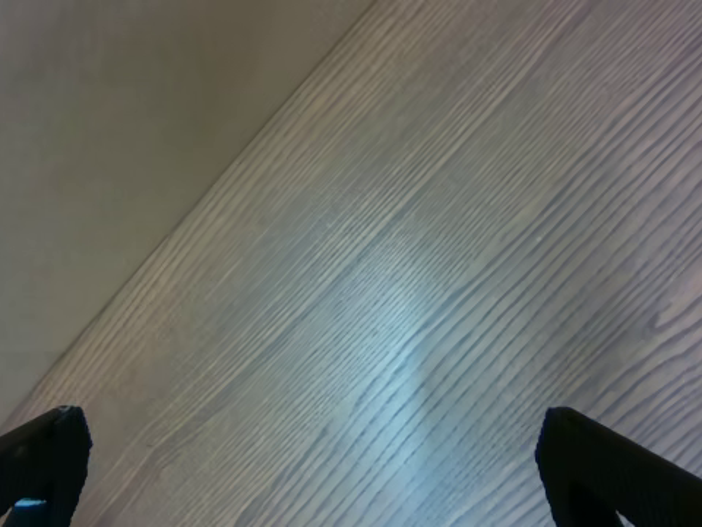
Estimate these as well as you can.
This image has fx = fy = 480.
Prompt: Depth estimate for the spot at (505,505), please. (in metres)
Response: 0.380 metres, roughly.

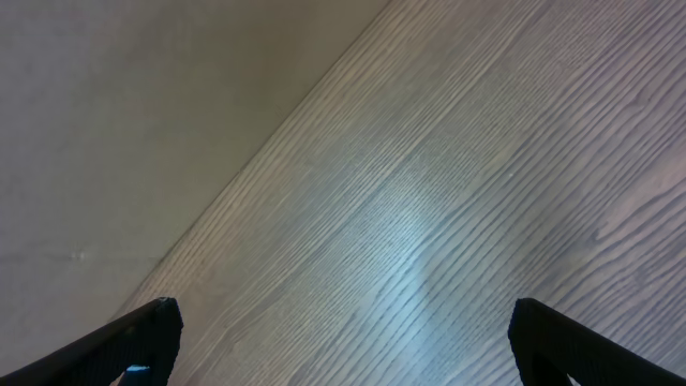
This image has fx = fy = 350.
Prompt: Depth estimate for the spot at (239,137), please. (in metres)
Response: 0.461 metres, roughly.

